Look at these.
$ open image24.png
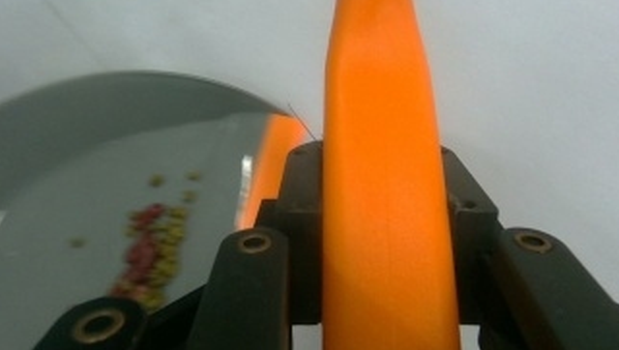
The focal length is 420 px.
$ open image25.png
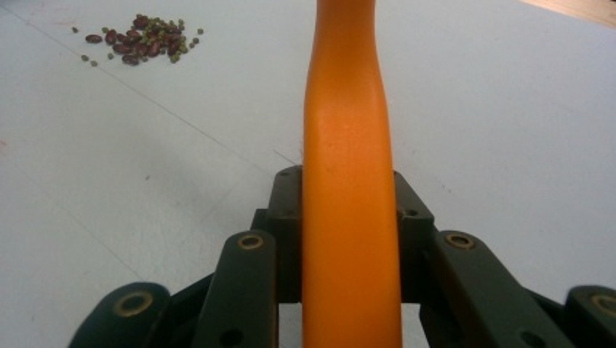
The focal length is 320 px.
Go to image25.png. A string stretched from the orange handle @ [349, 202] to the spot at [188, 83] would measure 21.3 centimeters.
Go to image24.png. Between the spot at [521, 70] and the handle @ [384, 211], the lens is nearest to the handle @ [384, 211].
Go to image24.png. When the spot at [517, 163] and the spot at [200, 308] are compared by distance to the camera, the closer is the spot at [200, 308].
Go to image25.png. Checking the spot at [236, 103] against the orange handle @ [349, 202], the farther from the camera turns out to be the spot at [236, 103].
